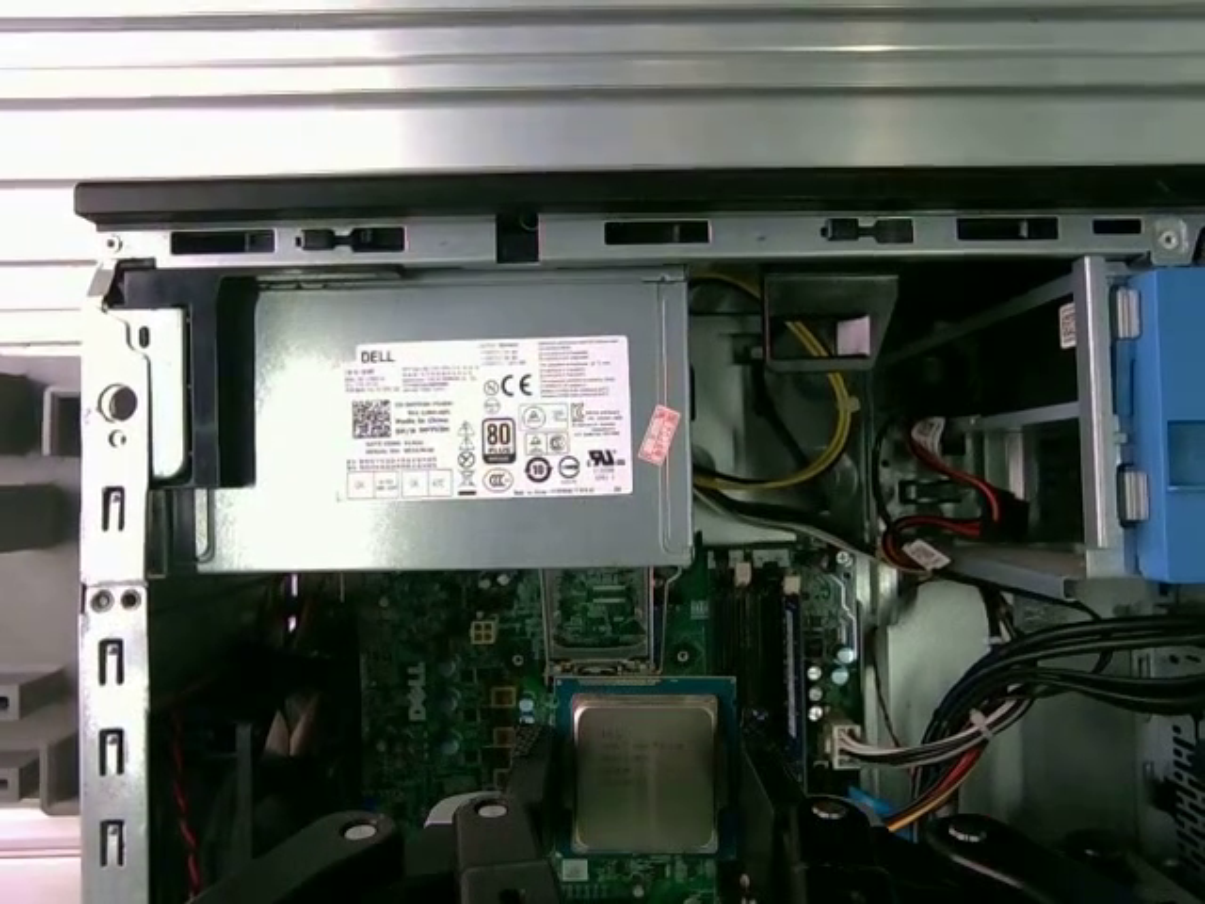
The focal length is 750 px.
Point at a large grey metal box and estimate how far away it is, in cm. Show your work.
Pixel: (307, 516)
Opposite edges: (257, 422), (688, 416)
Size in pixels = √((688 − 257)² + (422 − 416)²) = 431 px
Physical size ≈ 11.6 cm
Depth = focal length × physical size ÷ size in pixels = 750 × 11.6 ÷ 431 = 20.2 cm
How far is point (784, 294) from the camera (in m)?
0.20
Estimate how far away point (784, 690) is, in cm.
32.5
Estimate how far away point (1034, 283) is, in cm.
22.6
